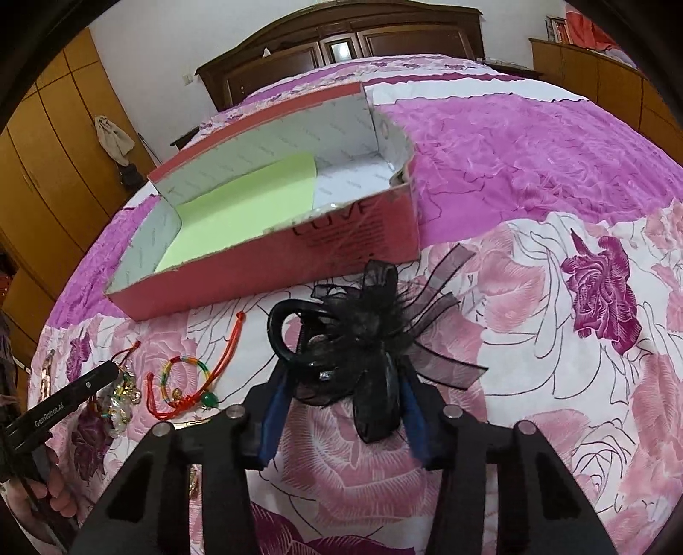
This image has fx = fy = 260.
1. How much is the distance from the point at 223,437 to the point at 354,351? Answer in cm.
6.1 cm
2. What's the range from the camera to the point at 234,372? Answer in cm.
14.2 cm
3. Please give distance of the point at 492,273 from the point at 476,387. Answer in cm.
6.2 cm
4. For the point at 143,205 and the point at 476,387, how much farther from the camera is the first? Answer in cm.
39.2 cm
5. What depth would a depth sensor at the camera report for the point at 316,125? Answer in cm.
21.4 cm
